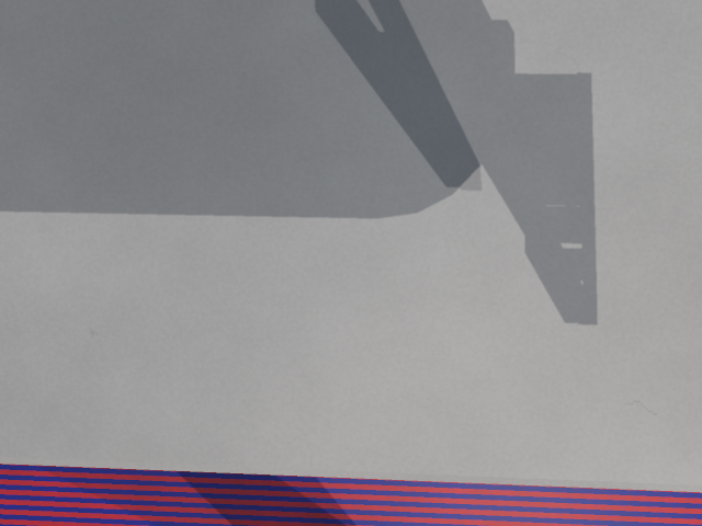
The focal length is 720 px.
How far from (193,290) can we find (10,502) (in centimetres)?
75.4

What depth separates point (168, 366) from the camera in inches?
5.41

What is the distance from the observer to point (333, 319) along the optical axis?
13.6cm

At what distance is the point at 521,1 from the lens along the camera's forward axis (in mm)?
134

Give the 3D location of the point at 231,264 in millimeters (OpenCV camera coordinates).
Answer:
(-23, 0, 136)

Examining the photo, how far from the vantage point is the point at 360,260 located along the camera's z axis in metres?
0.136

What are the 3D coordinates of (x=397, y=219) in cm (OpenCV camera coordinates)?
(0.9, -0.8, 13.6)

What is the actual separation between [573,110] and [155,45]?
0.259 feet

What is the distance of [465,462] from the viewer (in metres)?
0.137

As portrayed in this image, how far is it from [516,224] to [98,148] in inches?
3.16

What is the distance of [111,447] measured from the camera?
0.453ft

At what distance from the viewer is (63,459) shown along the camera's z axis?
13.8cm

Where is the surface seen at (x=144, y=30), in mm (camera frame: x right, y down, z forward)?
(-39, -44, 135)

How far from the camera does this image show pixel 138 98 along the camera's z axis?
136 mm

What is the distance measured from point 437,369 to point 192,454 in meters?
0.050

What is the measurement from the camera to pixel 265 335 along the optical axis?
0.137m

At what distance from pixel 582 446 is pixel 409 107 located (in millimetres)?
71

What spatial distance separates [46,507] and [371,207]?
2.490 feet
